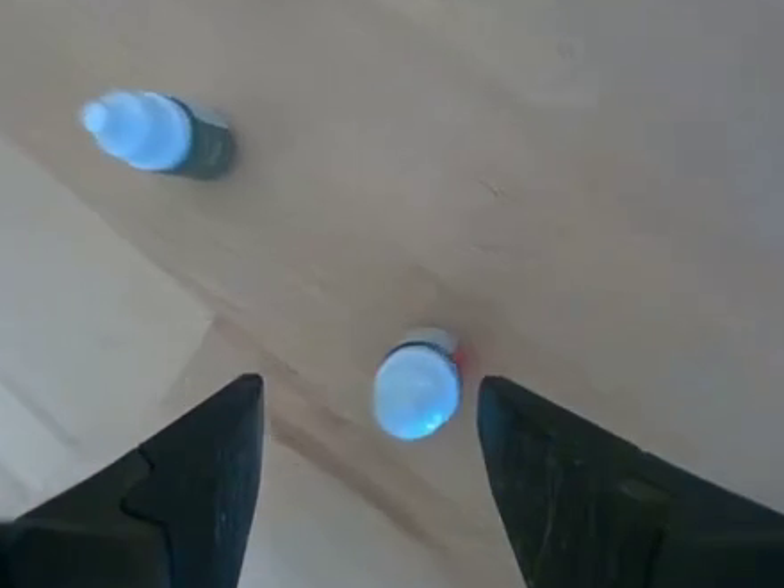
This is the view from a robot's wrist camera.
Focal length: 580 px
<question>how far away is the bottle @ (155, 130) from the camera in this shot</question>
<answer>12.5 centimeters</answer>
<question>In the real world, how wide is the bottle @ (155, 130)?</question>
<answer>1.6 centimeters</answer>
